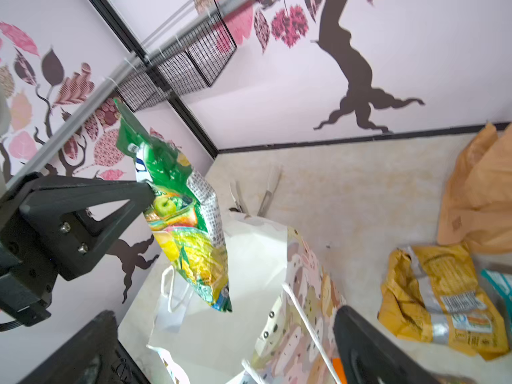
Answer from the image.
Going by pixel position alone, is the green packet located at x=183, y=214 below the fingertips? No.
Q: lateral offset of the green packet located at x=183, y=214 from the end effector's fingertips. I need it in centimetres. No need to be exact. About 3 centimetres left.
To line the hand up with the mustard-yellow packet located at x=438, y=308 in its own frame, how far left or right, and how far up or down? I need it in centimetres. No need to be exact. Go 30 centimetres right and 19 centimetres down.
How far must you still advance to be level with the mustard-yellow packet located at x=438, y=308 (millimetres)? Something like 149 millimetres.
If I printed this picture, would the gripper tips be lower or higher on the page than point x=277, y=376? The gripper tips are higher in the picture.
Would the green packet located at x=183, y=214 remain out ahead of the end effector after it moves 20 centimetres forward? no
